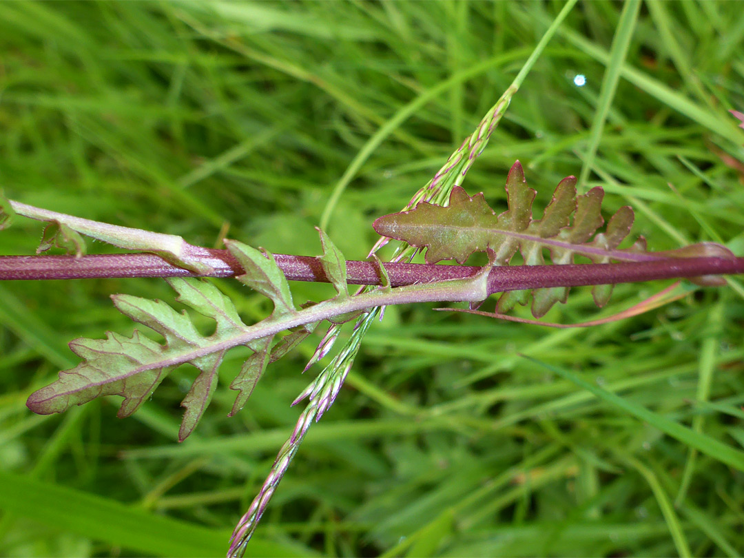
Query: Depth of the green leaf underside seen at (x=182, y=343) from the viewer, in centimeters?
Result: Looks like 12.3 centimeters.
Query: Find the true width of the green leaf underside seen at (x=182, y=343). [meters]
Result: About 0.025 meters, judging by the image.
